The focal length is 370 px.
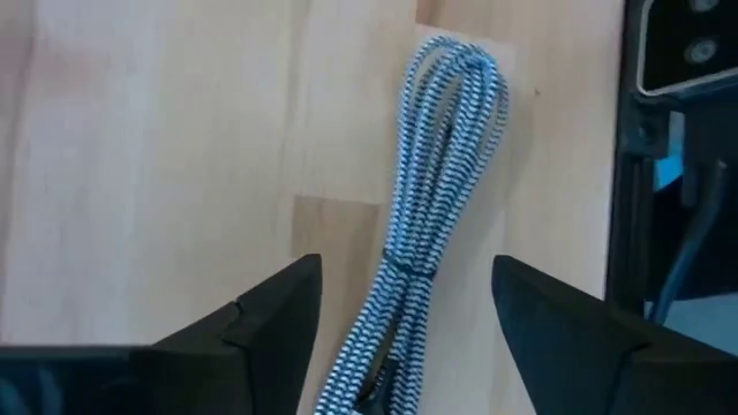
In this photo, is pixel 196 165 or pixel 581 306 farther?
pixel 196 165

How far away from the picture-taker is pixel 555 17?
159 mm

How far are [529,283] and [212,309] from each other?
3.82 inches

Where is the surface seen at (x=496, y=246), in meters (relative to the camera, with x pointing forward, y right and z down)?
(0.149, 0.050, 0.014)

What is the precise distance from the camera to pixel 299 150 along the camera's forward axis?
131 mm

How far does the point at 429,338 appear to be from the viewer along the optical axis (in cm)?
14.0

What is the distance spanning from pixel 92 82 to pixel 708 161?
0.700ft

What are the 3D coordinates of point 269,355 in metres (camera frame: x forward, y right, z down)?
(0.067, -0.019, 0.026)

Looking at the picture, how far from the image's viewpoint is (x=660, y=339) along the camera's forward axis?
0.06 meters

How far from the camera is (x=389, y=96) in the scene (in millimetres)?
139

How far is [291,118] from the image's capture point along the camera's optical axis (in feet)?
0.43

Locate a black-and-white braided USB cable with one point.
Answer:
[438, 197]

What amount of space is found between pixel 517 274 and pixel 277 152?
0.09m

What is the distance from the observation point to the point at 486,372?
5.74 inches

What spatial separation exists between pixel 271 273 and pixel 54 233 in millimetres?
65

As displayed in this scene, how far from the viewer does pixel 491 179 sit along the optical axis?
0.15 m

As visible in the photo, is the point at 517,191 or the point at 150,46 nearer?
the point at 150,46

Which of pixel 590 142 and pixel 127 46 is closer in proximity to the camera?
pixel 127 46
